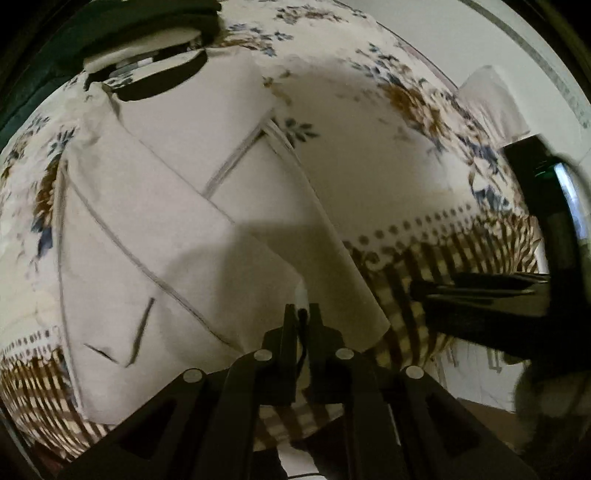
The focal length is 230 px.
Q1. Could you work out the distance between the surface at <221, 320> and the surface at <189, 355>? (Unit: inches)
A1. 1.7 in.

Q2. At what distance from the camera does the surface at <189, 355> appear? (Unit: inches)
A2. 6.0 in.

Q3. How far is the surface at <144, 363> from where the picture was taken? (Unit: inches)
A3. 5.6 in.

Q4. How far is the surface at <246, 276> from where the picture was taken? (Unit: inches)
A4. 6.3 in.

